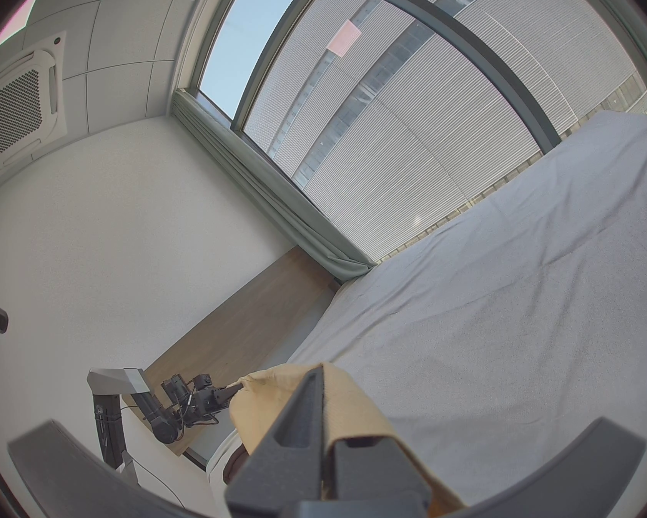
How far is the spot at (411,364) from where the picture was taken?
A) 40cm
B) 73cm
A) 40cm
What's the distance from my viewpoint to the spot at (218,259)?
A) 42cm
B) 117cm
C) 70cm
B) 117cm
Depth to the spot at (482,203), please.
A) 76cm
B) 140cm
A) 76cm
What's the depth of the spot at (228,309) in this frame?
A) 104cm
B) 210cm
A) 104cm
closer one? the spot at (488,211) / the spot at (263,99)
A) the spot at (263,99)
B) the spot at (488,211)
B) the spot at (488,211)
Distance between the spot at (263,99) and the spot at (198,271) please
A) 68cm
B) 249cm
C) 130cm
C) 130cm
